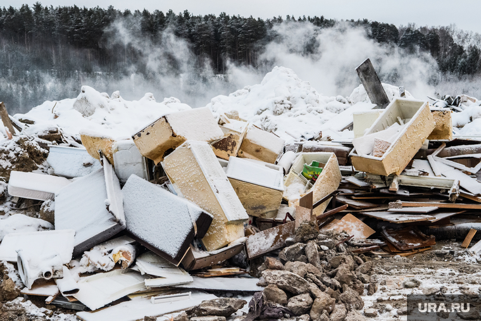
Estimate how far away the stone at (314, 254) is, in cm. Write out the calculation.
Edge pixels: (313, 240), (318, 269)
Real size ≈ 25.0 cm
Size in pixels = √((318 - 313)² + (269 - 240)²) = 29 px
Focal length ≈ 360 px
Distance = focal length · real size / size in pixels = 360 · 25.0 / 29 = 310.3 cm
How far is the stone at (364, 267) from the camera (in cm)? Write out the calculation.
Edge pixels: (355, 273), (372, 263)
Real size ≈ 17.7 cm
Size in pixels = √((372 - 355)² + (273 - 263)²) = 20 px
Distance = focal length · real size / size in pixels = 360 · 17.7 / 20 = 318.6 cm
